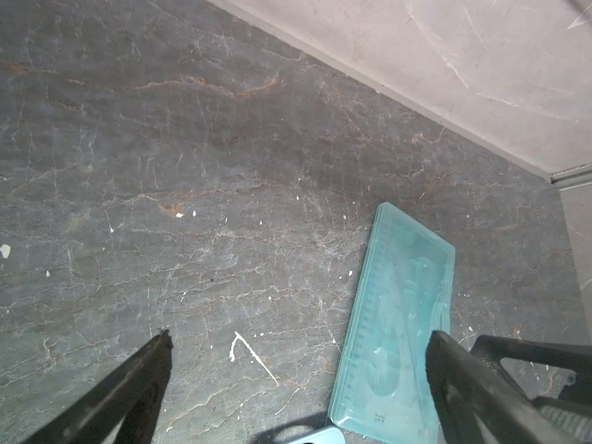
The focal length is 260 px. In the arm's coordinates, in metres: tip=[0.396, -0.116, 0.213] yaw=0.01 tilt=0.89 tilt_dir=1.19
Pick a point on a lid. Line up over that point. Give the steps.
Lid: at (382, 405)
Spot straight below the gripper: (216, 319)
Offset right in the image ≈ 0.200 m
Offset up in the image ≈ -0.094 m
Image right, in the arm's axes = (cos(yaw), sin(yaw)) = (cos(0.01), sin(0.01)) = (1.000, 0.010)
Image up, in the arm's axes = (-sin(yaw), cos(yaw)) = (-0.010, 1.000)
Move = offset right * image right + offset up * image up = 0.200 * (1.000, 0.010) + (-0.094) * (-0.010, 1.000) = (0.201, -0.092) m
New position = tip + move = (0.396, -0.116) + (0.201, -0.092) = (0.597, -0.208) m
Distance to move = sqrt(0.201^2 + (-0.092)^2) = 0.221 m
Lined up to begin with (within 0.02 m)? 0.221 >= 0.02, so no
